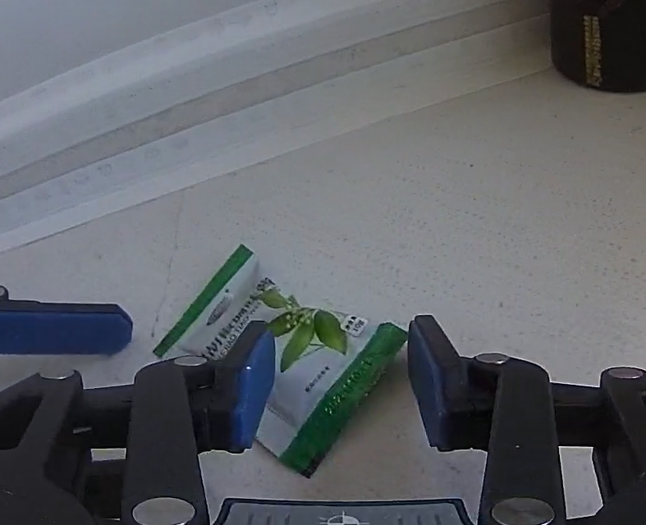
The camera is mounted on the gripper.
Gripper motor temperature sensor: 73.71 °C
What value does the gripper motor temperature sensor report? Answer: 73.71 °C
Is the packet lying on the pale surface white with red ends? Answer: No, the packet is white with green ends.
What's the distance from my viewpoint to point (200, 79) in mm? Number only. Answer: 211
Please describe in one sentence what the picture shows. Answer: A white and green packet lies on a pale surface near the dark jaws of a gripper with blue pads, with a pale ledge behind it and a dark object in the upper right corner.
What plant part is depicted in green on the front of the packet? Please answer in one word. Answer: Leaves
